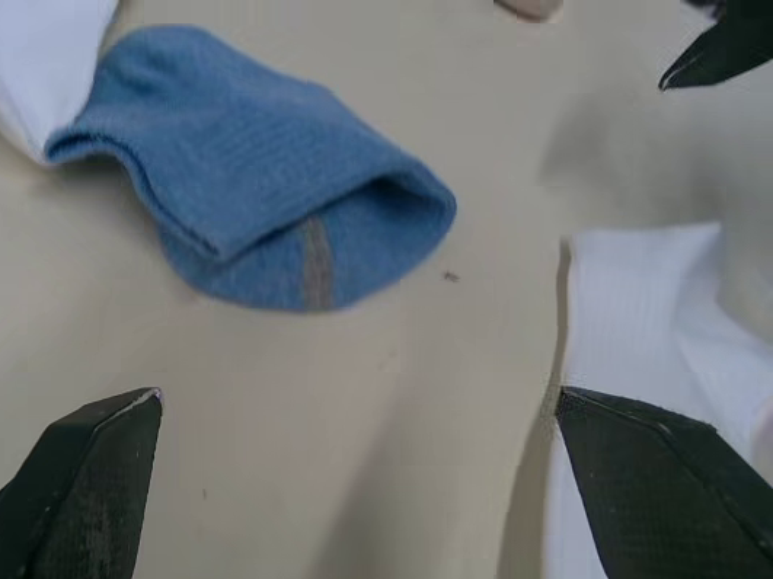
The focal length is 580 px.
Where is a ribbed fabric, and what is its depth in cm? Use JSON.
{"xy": [243, 156], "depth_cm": 17.7}
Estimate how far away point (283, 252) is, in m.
0.17
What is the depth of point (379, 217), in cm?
19.2
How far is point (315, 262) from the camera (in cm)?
17.4
